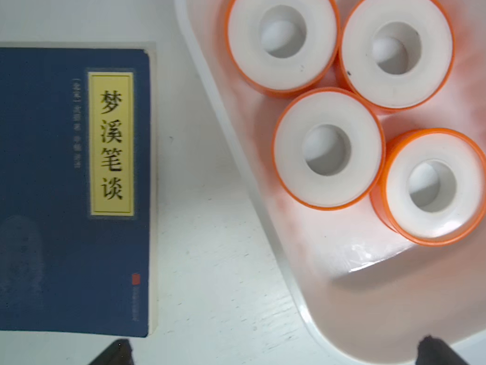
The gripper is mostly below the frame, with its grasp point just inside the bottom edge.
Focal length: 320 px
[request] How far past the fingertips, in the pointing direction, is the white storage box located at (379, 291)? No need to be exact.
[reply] Depth-wise, along the approach, the white storage box located at (379, 291) lies in front of the fingers by 10 cm.
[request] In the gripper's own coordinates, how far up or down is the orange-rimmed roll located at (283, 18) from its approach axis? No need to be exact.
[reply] The TCP, moving up or down in the end effector's frame to center on the orange-rimmed roll located at (283, 18), needs to go 8 cm up.
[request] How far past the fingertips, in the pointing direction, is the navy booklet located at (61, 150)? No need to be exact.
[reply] Depth-wise, along the approach, the navy booklet located at (61, 150) lies in front of the fingers by 14 cm.
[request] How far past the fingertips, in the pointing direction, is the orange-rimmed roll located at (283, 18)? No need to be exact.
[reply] Depth-wise, along the approach, the orange-rimmed roll located at (283, 18) lies in front of the fingers by 17 cm.
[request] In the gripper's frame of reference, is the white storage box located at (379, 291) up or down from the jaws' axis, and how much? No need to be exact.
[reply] For the arm to point straight at the white storage box located at (379, 291), its up/down shift in the end effector's frame is 7 cm down.
